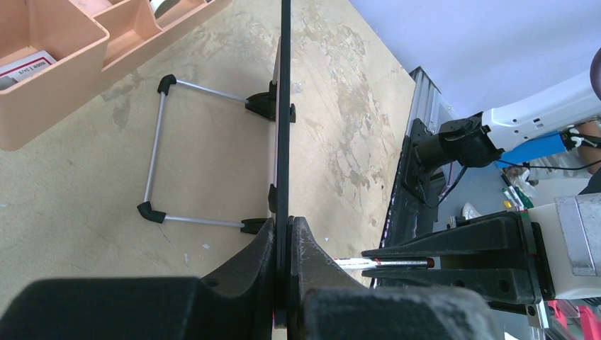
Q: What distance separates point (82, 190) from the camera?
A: Point (82, 190) is at a depth of 10.0 in.
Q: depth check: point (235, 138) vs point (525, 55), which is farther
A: In terms of distance to the camera, between point (235, 138) and point (525, 55) the larger belongs to point (525, 55).
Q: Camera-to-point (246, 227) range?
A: The scene depth at point (246, 227) is 13.2 in.
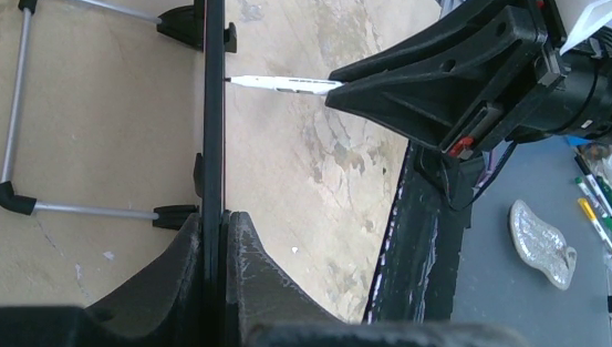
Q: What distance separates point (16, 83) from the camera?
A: Point (16, 83) is at a depth of 11.0 in.
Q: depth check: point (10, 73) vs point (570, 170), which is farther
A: In terms of distance to the camera, between point (10, 73) and point (570, 170) the larger belongs to point (570, 170).
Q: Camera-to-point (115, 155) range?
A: The scene depth at point (115, 155) is 12.5 in.
